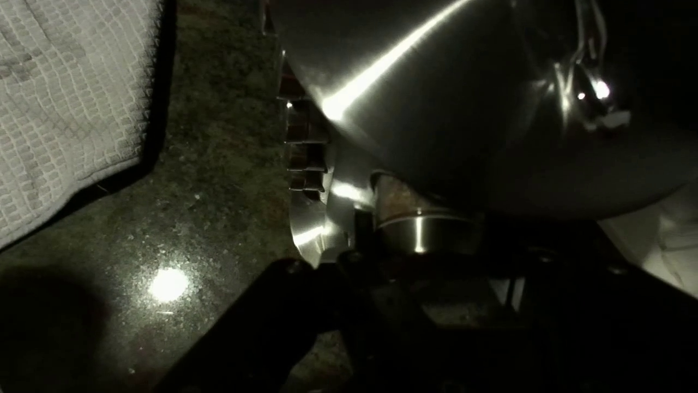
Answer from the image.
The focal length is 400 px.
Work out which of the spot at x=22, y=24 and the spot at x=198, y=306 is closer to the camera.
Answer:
spot at x=198, y=306
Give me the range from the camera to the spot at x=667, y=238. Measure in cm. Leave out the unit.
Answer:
39.0
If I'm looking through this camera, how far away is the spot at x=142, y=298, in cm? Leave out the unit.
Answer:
42.4
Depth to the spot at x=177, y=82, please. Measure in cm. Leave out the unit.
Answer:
49.3
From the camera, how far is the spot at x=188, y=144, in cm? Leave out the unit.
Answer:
47.2
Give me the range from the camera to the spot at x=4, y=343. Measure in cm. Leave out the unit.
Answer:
40.6
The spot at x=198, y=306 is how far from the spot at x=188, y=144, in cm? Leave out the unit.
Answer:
18.6
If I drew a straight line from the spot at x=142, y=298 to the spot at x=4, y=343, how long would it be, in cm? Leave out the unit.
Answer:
13.7
